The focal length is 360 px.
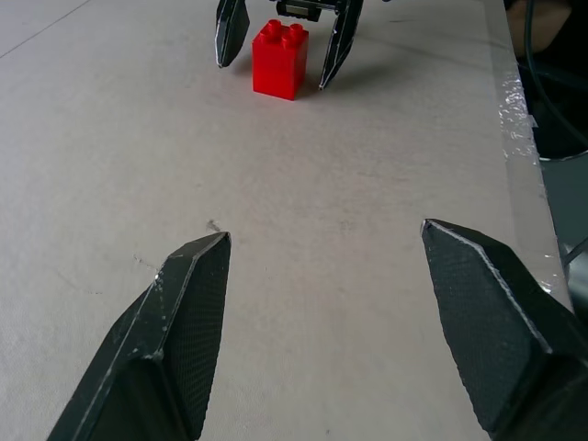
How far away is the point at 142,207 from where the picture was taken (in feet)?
0.62

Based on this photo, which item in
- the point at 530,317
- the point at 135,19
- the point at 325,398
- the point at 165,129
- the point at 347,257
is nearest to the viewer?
the point at 530,317

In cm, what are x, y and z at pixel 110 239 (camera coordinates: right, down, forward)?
(-8.8, 0.8, 17.3)

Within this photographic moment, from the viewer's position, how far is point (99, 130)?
22.5 cm

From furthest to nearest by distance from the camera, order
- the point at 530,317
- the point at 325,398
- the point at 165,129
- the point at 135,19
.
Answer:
1. the point at 135,19
2. the point at 165,129
3. the point at 325,398
4. the point at 530,317

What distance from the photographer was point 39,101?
0.785 feet

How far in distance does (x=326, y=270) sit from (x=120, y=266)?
0.310 ft

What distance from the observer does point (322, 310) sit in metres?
0.16

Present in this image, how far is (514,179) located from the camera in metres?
0.21

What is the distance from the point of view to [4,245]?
16.7 centimetres

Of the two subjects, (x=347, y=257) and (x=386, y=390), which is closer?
(x=386, y=390)

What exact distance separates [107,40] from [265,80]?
14.7 centimetres

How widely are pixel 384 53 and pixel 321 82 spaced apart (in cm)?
8.2

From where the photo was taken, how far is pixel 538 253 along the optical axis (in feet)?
0.59

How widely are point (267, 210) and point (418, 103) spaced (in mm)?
148

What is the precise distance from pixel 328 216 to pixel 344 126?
0.08 meters

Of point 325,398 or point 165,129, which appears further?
point 165,129

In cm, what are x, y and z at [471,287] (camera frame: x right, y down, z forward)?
(3.8, 1.4, 7.6)

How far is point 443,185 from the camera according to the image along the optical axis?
8.26 inches

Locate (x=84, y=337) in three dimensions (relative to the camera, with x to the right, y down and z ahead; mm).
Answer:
(-84, 46, 144)

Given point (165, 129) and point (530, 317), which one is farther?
point (165, 129)

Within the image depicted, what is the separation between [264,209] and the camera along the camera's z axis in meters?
0.19

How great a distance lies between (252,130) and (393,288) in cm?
13.3
